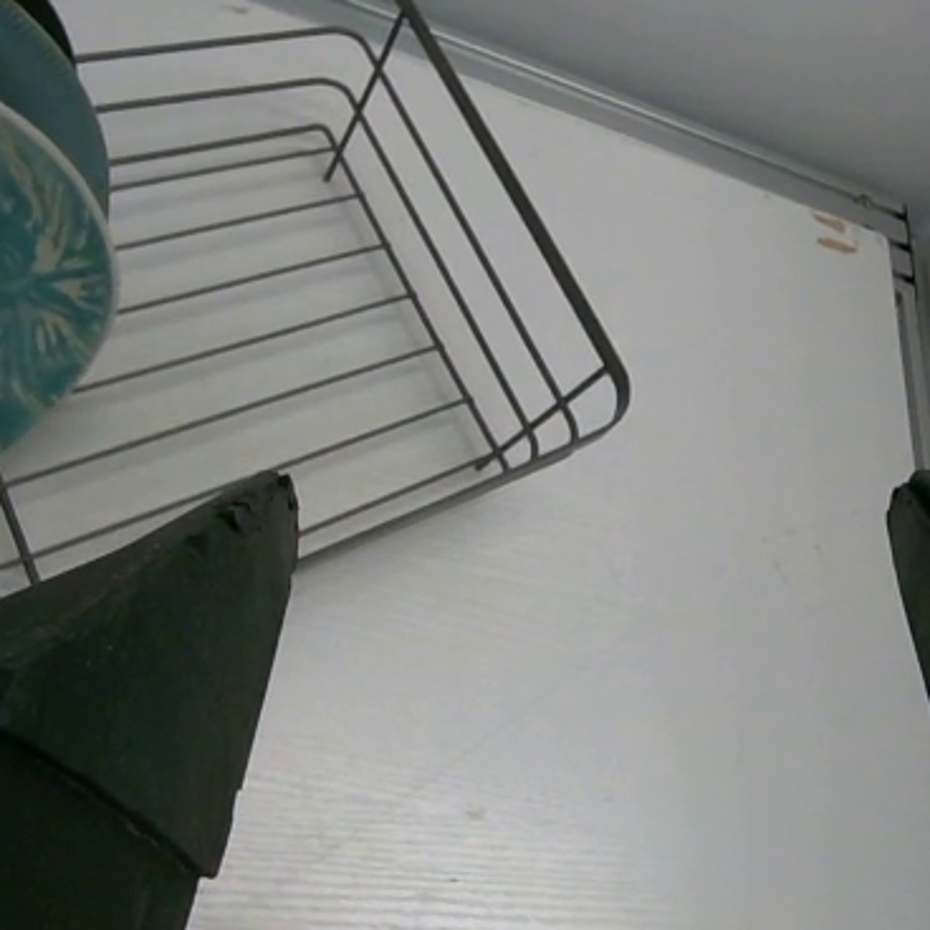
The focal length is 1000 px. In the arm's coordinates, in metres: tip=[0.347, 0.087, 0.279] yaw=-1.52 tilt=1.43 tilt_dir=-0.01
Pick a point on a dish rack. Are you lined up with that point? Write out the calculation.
Dish rack: at (357, 314)
Spot straight below the gripper: (295, 789)
Offset right in the image ≈ -0.004 m
Offset up in the image ≈ 0.210 m
Image right, in the arm's axes = (cos(yaw), sin(yaw)) = (cos(-1.52), sin(-1.52)) = (0.051, -0.999)
Image up, in the arm's axes = (-sin(yaw), cos(yaw)) = (0.999, 0.051)
Move = offset right · image right + offset up · image up = -0.004 · (0.051, -0.999) + 0.210 · (0.999, 0.051) = (0.210, 0.015) m
Target = tip + move = (0.347, 0.087) + (0.210, 0.015) = (0.557, 0.102) m
Distance to move = √(0.210² + 0.015²) = 0.211 m
Lined up (within 0.02 m)? 0.211 ≥ 0.02, so no
